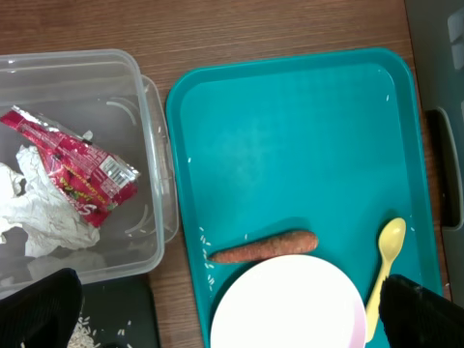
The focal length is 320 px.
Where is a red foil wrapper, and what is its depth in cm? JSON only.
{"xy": [90, 174], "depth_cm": 31.8}
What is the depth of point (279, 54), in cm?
37.9
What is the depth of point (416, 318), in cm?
7.8
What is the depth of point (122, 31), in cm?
35.3
